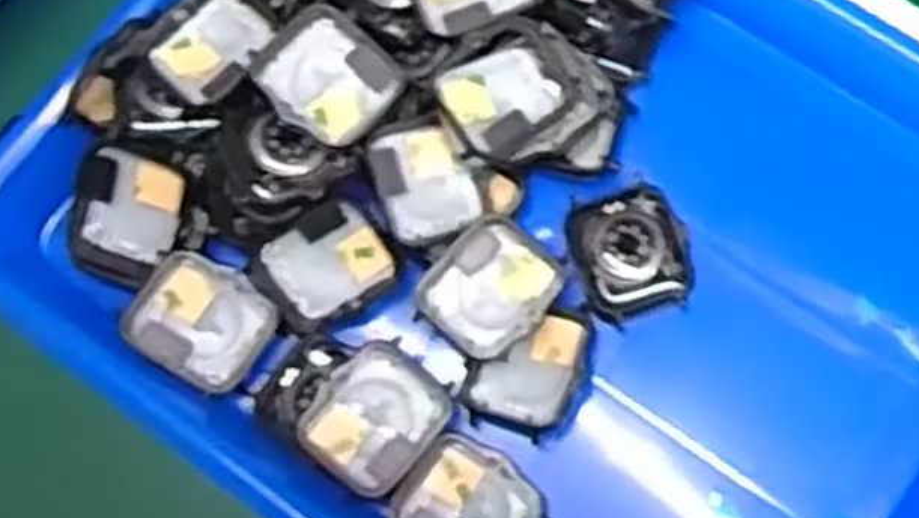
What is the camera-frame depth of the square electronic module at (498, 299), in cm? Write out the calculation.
Opposite edges: (532, 239), (446, 338)
Physical size parallel to the image plane ~ 4.4 cm
Size in the image = sqrt((532 - 446)**2 + (338 - 239)**2) = 131 px
Focal length ~ 1190 px
Distance = focal length * physical size / size in the image = 1190 * 4.4 / 131 = 40.0 cm
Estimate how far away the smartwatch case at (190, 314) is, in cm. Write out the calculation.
Opposite edges: (145, 282), (258, 360)
Physical size parallel to the image plane ~ 4.6 cm
Size in the image = sqrt((258 - 145)**2 + (360 - 282)**2) = 137 px
Distance = focal length * physical size / size in the image = 1190 * 4.6 / 137 = 40.0 cm
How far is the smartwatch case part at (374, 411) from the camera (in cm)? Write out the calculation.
Opposite edges: (417, 364), (328, 472)
Physical size parallel to the image plane ~ 4.5 cm
Size in the image = sqrt((417 - 328)**2 + (472 - 364)**2) = 140 px
Distance = focal length * physical size / size in the image = 1190 * 4.5 / 140 = 38.2 cm
